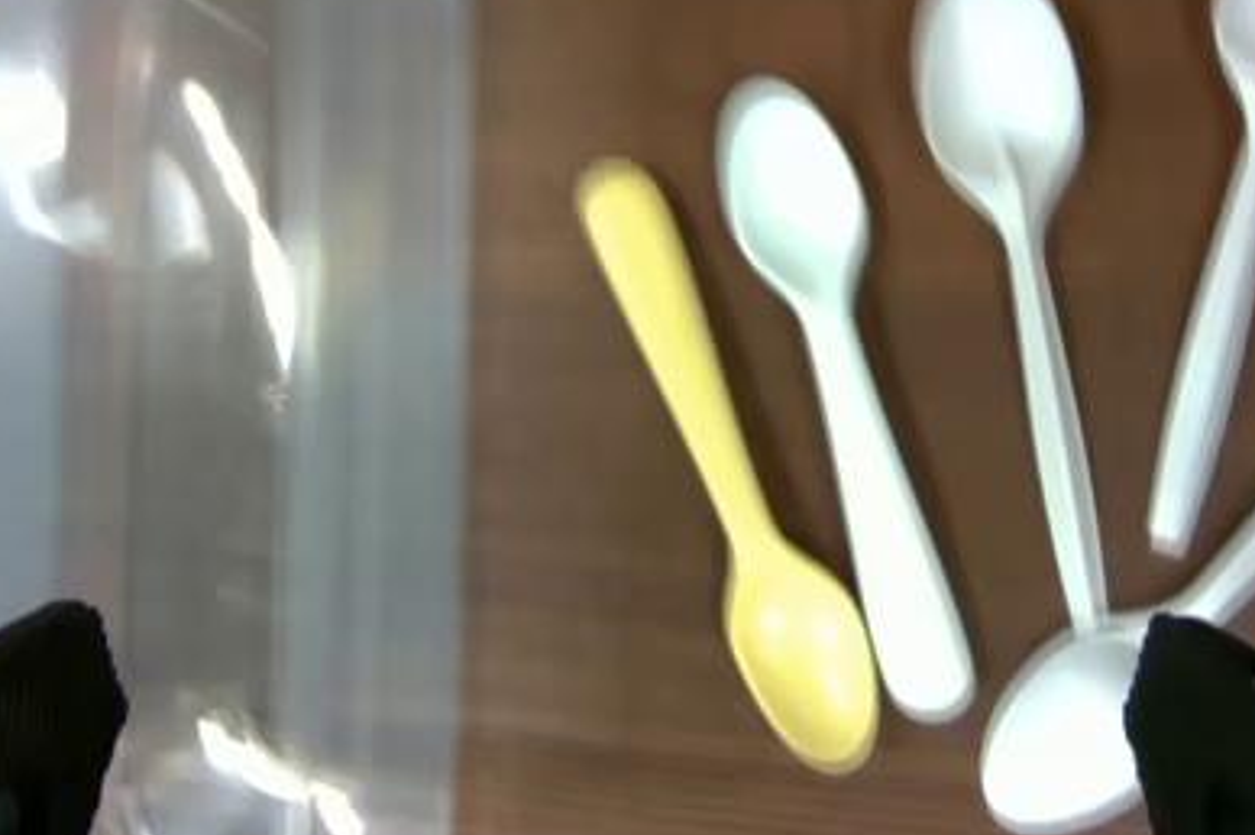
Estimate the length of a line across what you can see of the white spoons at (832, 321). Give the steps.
Physical span ~ 16.8 cm
Edges: (752, 78), (962, 710)
Span in the image = sqrt((962 - 752)**2 + (710 - 78)**2) = 666 px
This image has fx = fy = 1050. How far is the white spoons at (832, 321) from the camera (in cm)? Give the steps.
Distance = focal length * physical span / span in the image = 1050 * 16.8 / 666 = 26.5 cm
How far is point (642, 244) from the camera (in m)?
0.275
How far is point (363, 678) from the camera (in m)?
0.293
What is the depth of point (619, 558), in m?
0.280
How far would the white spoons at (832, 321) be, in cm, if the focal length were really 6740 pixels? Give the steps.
Distance = focal length * physical span / span in the image = 6740 * 16.8 / 666 = 170.0 cm
